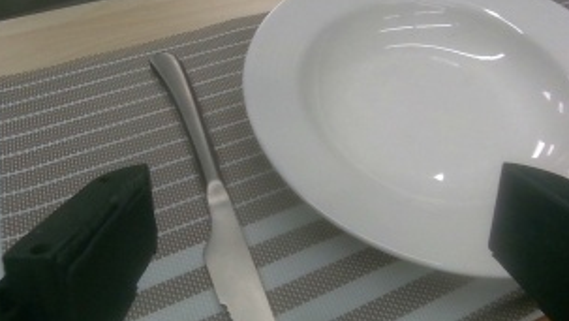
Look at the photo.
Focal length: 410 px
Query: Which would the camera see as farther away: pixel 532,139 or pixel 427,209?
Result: Pixel 532,139.
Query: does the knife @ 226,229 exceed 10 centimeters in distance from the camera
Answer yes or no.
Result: Yes.
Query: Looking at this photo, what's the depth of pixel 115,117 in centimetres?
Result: 23.5 centimeters.
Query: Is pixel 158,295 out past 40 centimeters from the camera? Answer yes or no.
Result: No.
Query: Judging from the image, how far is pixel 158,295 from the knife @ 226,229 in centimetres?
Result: 4.2 centimeters.
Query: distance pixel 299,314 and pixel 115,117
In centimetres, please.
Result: 15.1 centimeters.
